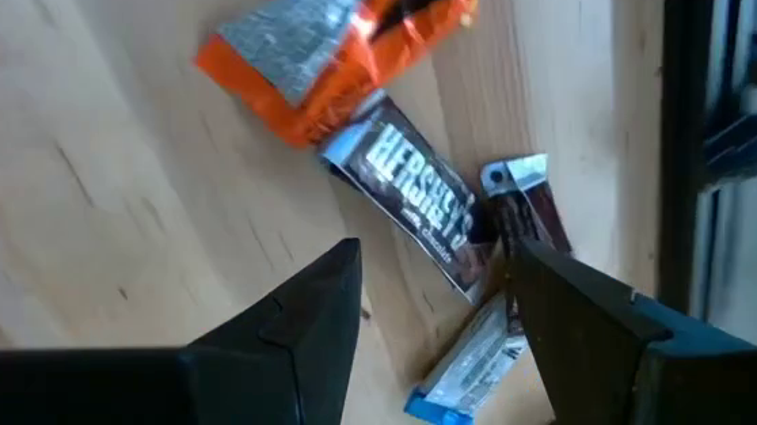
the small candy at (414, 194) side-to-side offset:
Left: 0.7 centimetres.
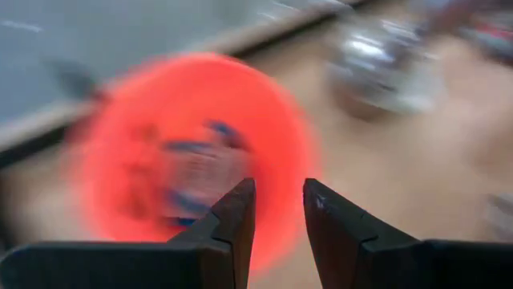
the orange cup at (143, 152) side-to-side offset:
Left: 11.2 centimetres.
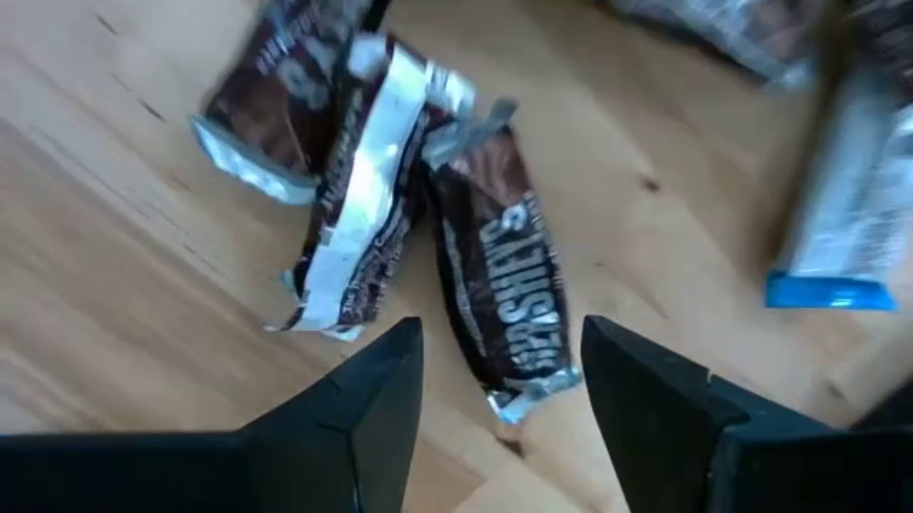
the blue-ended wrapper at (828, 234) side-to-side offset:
Right: 8.8 centimetres.
